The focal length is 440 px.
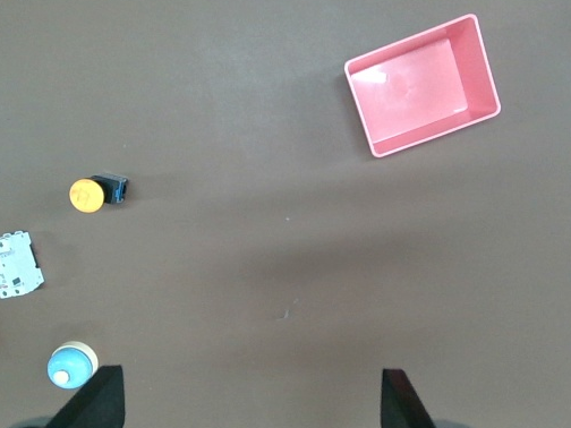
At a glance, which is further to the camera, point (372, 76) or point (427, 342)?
point (427, 342)

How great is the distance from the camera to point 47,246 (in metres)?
0.592

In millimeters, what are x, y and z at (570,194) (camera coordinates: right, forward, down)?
(361, 551, -25)

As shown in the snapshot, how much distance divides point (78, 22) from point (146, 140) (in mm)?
161

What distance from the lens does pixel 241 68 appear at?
1.760 ft

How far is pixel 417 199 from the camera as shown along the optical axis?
560mm

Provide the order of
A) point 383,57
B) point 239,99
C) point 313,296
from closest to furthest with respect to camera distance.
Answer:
point 383,57 → point 239,99 → point 313,296

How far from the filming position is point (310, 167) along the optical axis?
0.558 meters

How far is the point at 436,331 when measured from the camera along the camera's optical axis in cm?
59.6

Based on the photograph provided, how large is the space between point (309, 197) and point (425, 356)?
27.5 cm

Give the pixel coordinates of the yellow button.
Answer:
(86, 196)

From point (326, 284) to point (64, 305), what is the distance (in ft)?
1.207

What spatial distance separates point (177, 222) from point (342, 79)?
278 mm

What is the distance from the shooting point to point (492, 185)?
0.553 meters

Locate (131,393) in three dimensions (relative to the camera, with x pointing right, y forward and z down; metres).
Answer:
(-0.224, 0.634, 0.263)

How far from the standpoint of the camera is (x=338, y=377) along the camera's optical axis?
61.6cm

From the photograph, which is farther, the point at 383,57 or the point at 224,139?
the point at 224,139

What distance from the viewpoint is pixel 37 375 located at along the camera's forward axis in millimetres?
634
